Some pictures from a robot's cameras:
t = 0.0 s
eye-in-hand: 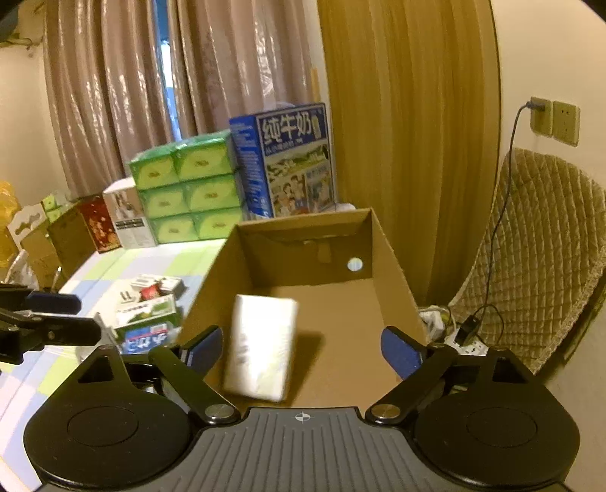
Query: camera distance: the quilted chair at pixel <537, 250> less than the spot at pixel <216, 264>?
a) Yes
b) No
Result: b
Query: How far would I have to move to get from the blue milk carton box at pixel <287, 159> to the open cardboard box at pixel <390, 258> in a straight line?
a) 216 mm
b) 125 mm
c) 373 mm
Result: c
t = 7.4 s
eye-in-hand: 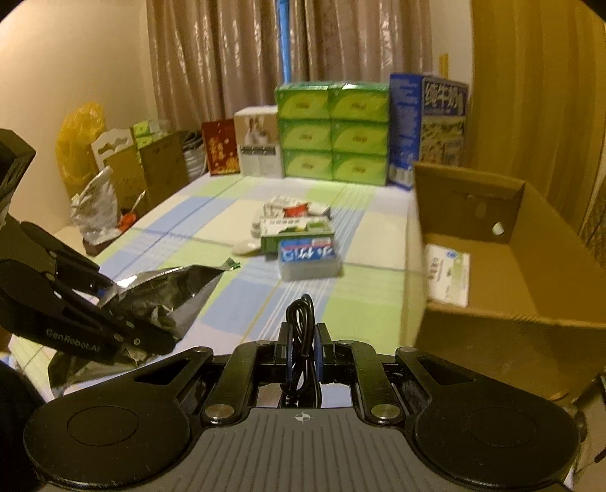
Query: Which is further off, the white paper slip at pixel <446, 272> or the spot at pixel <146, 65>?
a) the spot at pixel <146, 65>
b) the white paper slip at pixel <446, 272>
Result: a
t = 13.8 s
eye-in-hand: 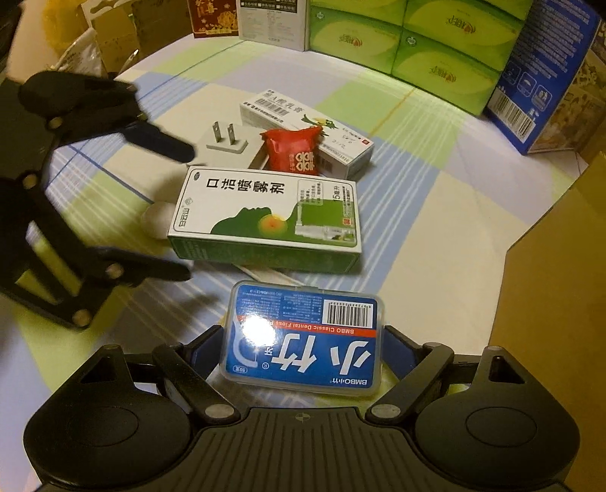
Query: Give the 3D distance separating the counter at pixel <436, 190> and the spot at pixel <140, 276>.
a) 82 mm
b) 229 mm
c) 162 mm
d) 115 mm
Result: b
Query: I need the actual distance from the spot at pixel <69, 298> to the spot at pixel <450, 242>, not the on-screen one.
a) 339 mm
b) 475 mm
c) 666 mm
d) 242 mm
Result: d
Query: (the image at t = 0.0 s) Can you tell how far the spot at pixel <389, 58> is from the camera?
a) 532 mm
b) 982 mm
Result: a
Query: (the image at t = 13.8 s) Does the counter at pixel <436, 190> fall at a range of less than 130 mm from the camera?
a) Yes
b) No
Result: b
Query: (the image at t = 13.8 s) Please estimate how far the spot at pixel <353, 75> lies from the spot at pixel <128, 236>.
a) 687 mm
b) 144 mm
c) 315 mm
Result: c
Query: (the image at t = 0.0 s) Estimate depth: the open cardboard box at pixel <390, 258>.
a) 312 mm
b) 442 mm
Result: a
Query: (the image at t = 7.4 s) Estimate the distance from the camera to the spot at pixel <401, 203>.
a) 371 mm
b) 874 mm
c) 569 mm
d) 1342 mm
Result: c
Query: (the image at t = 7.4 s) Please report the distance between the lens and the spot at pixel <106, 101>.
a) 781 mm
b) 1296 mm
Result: b
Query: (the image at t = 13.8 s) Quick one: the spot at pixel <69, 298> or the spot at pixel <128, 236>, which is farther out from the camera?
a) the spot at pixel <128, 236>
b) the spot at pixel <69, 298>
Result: a
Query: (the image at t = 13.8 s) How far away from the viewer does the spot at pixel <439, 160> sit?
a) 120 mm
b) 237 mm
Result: b
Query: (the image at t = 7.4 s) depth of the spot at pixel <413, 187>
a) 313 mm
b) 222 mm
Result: a
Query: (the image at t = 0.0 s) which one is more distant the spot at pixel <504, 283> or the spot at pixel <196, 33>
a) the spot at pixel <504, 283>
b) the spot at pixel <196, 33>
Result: b
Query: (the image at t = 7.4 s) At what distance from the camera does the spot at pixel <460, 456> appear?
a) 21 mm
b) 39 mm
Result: b
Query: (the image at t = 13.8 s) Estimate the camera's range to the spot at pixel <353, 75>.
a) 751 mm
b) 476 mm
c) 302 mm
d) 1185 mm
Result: c
